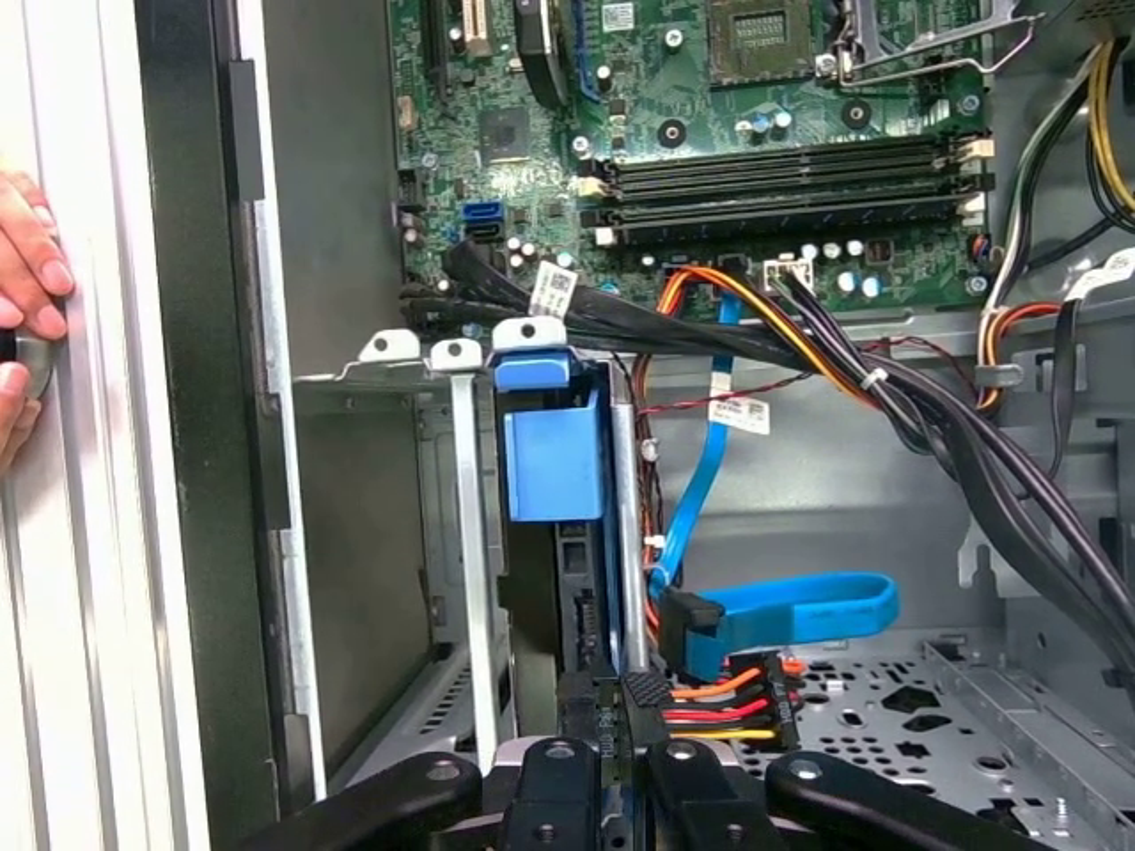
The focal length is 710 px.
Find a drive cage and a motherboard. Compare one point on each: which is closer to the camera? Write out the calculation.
Drive cage: at (399, 355), depth ≈ 16.8 cm
Motherboard: at (745, 109), depth ≈ 29.2 cm
Compare the depths: 16.8 < 29.2
Closer: drive cage
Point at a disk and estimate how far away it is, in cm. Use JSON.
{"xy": [552, 454], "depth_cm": 16.6}
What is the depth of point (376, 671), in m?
0.251
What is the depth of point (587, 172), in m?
0.289
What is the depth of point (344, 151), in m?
0.251
